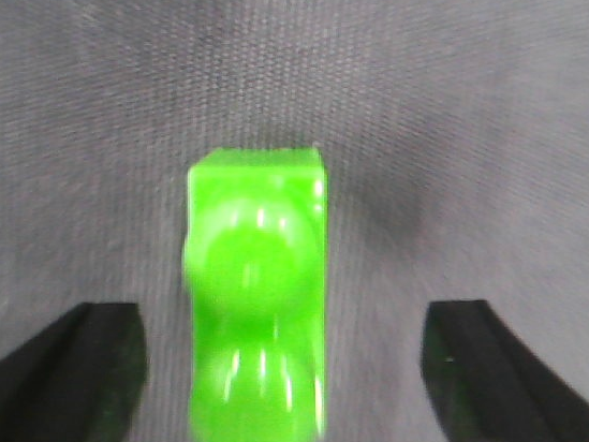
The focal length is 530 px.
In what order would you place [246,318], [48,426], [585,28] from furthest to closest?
[585,28] > [246,318] > [48,426]

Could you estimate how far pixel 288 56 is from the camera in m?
0.14

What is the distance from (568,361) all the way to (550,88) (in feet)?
0.25

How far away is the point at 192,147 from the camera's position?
14.3cm

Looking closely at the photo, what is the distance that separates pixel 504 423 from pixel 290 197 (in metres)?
0.06

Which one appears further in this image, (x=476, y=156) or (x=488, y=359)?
(x=476, y=156)

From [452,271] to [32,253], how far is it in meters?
0.12

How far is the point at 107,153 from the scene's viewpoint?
0.14m

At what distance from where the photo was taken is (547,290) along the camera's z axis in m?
0.15

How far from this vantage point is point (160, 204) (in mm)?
147

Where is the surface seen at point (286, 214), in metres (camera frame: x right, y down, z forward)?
(-0.002, -0.001, 0.104)

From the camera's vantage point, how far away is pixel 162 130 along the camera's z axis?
0.466ft

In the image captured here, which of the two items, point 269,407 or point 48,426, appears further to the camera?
point 269,407

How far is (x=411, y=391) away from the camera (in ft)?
0.53

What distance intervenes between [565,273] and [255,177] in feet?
0.30

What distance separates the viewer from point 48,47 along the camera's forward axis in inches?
5.37

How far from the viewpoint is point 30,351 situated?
0.09 metres

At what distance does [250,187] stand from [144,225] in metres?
0.05

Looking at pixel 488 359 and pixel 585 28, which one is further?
pixel 585 28

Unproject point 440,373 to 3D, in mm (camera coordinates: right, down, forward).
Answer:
(26, 28, 99)

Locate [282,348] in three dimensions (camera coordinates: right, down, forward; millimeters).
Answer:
(-2, 26, 111)

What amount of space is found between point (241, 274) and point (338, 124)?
0.06 meters

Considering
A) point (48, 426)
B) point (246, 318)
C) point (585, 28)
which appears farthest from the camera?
point (585, 28)
